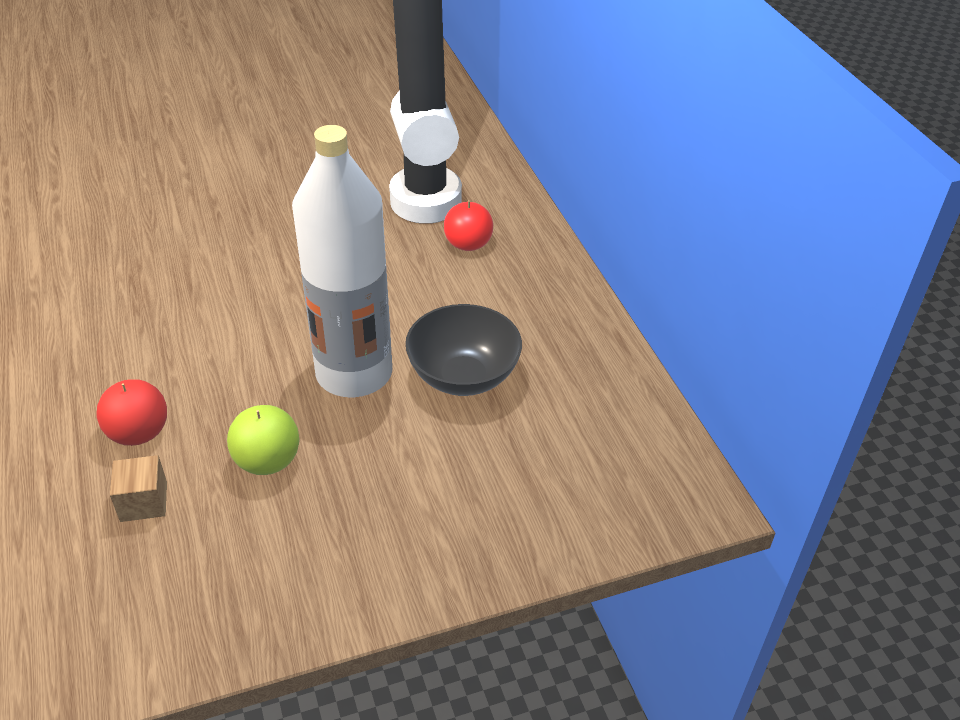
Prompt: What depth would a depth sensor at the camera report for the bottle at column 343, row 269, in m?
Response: 1.008 m.

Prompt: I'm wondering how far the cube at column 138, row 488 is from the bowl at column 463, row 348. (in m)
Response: 0.394 m.

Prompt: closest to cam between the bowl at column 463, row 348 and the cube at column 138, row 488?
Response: The cube.

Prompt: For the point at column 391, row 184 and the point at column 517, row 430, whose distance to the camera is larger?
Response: The point at column 391, row 184.

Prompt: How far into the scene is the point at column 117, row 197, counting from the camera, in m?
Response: 1.396 m.

